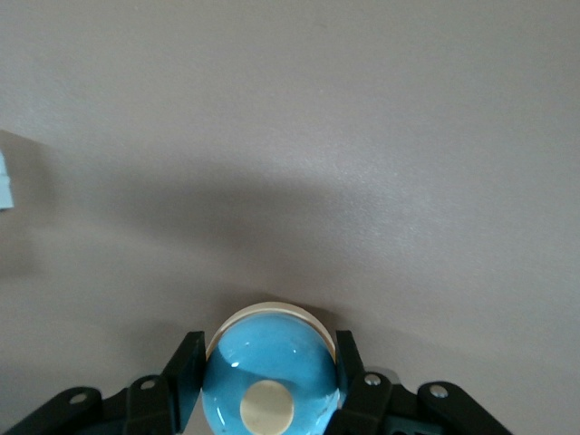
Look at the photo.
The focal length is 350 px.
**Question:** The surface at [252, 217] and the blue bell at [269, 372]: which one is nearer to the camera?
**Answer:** The blue bell at [269, 372].

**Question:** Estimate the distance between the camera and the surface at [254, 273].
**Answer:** 17.8 centimeters.

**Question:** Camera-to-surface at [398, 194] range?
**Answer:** 17.7 centimeters.

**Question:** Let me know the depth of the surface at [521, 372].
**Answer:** 17.9 centimeters.

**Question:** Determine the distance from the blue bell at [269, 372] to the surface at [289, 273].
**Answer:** 5.7 centimeters.

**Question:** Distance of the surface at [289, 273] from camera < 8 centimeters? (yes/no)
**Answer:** No.

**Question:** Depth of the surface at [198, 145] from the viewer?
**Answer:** 17.6 centimeters.

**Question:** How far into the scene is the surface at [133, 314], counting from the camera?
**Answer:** 18.0 centimeters.

